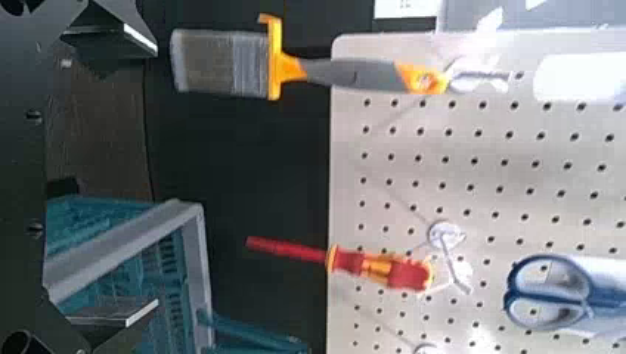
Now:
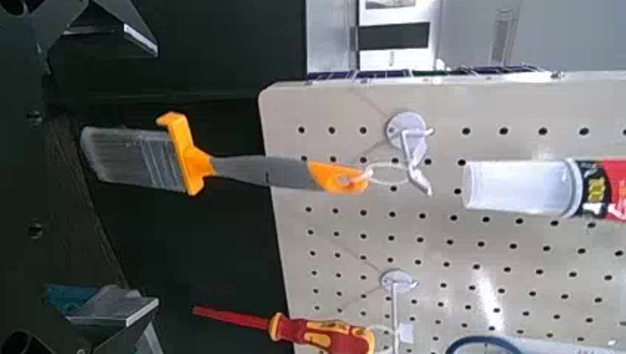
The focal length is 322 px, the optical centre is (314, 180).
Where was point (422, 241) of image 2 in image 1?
[473, 188]
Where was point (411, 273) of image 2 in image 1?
[459, 225]
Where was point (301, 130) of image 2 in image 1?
hidden
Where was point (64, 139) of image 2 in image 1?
[134, 87]
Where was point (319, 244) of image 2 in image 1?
[370, 193]
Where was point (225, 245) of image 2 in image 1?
[271, 201]
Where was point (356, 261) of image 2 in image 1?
[405, 213]
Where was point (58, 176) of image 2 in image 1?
[123, 119]
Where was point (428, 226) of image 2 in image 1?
[480, 172]
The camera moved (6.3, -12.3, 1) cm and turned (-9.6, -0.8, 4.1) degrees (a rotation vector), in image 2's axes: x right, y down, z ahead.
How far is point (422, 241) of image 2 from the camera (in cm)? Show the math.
In image 1: (473, 188)
Lens distortion: small
Without the rotation = (473, 188) rotated by (9.6, 0.8, -4.1) degrees = (479, 122)
Shift in y = 122 − 241 = -119 px
Pixels from centre = 122 − 180 = -58 px
Depth = (focal length × move down − pixels from centre × move ahead) / shift = (322 × (-12.3) − (-58) × 1) / (-119) = (-3960.6 − (-58)) / (-119) = -3902.6 / (-119) = 32.8 cm
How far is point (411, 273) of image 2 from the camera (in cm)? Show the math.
In image 1: (459, 225)
Lens distortion: small
Without the rotation = (459, 225) rotated by (9.6, 0.8, -4.1) degrees = (464, 160)
Shift in y = 160 − 273 = -113 px
Pixels from centre = 160 − 180 = -20 px
Depth = (focal length × move down − pixels from centre × move ahead) / shift = (322 × (-12.3) − (-20) × 1) / (-113) = (-3960.6 − (-20)) / (-113) = -3940.6 / (-113) = 34.9 cm
